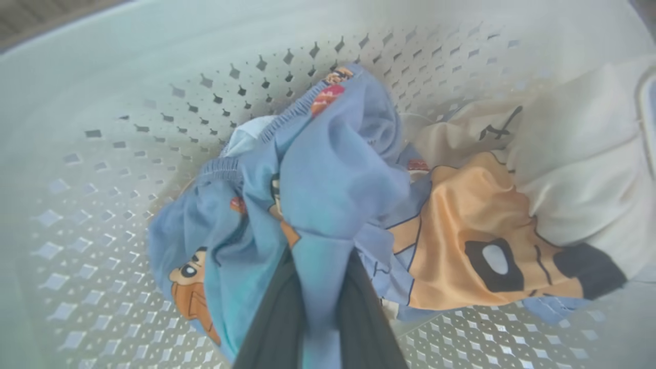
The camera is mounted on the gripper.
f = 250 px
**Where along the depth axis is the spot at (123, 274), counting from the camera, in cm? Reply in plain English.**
The z-distance from the camera to the spot at (123, 274) is 13.2 centimeters.

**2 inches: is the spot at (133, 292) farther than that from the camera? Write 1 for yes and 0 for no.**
1

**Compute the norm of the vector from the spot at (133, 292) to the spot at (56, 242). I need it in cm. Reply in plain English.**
The distance from the spot at (133, 292) to the spot at (56, 242) is 5.7 centimeters.

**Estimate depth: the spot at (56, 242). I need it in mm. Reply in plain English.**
Looking through the camera, the spot at (56, 242) is about 95 millimeters away.

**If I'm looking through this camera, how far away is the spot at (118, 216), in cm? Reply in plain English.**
Relative to the camera, the spot at (118, 216) sits at a depth of 12.0 centimeters.

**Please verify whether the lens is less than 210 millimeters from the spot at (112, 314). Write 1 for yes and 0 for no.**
1

